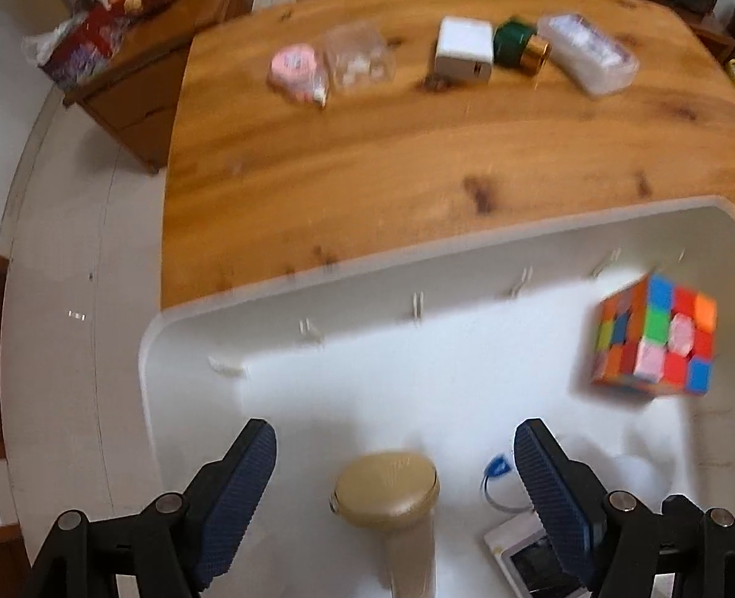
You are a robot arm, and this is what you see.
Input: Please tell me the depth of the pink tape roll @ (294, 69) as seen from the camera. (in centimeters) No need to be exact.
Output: 26 centimeters
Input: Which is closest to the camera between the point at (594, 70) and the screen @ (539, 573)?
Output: the screen @ (539, 573)
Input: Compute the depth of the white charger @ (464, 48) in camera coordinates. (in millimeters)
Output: 240 millimeters
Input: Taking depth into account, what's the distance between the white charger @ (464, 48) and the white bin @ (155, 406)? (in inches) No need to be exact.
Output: 12 inches
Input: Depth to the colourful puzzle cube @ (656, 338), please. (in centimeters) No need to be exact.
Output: 14 centimeters
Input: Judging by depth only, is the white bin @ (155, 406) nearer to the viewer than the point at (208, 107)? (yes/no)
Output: yes
